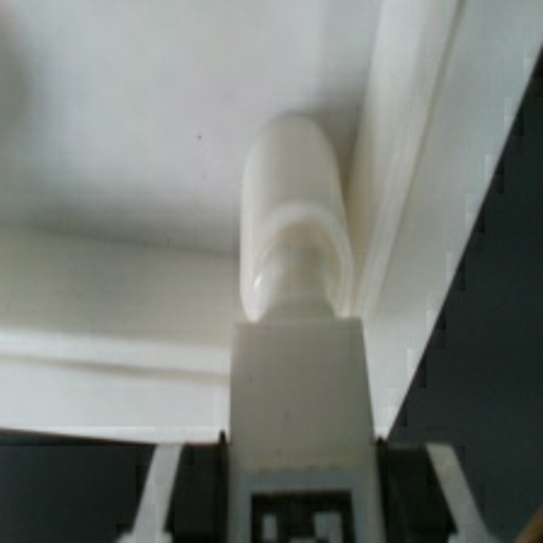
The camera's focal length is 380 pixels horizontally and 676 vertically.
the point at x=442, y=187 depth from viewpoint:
103 millimetres
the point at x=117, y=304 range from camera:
127 millimetres
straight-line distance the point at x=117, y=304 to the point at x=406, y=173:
93 millimetres
